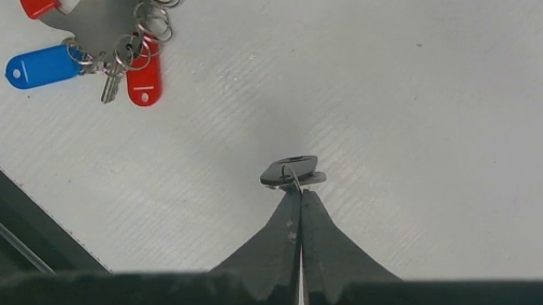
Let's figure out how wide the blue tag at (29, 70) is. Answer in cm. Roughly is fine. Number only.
2
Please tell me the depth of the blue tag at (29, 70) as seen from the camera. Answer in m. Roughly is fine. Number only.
0.26
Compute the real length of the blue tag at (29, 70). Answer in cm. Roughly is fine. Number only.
4
